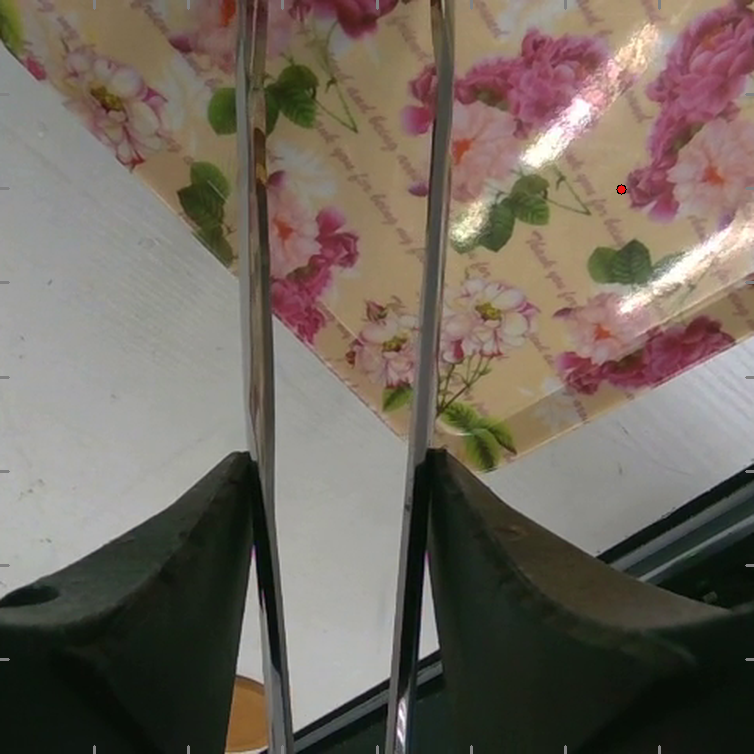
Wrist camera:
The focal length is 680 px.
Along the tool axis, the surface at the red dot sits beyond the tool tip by one hundred eleven millimetres.
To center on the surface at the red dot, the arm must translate right.
